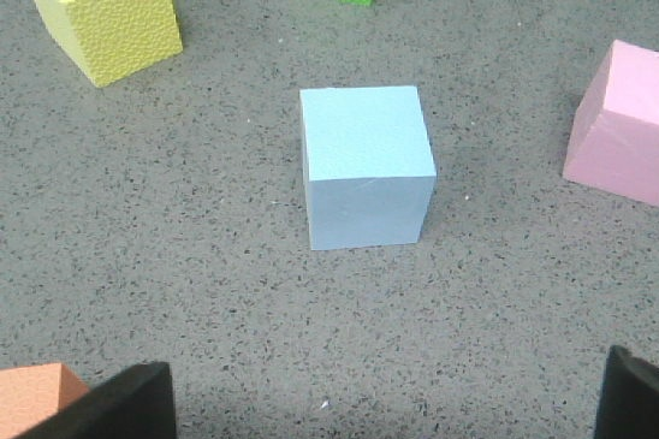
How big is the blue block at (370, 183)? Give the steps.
True size ≈ 8.1 cm
Endpoints: (364, 88), (374, 244)
Size in the image = √((374 - 364)² + (244 - 88)²) = 156 px
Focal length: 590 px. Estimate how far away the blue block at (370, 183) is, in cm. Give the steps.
Depth = focal length × true size / size in the image = 590 × 8.1 / 156 = 30.6 cm
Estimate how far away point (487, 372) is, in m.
0.294
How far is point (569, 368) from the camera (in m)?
0.300
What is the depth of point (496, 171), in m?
0.362
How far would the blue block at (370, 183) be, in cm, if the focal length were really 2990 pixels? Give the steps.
Depth = focal length × true size / size in the image = 2990 × 8.1 / 156 = 155.2 cm
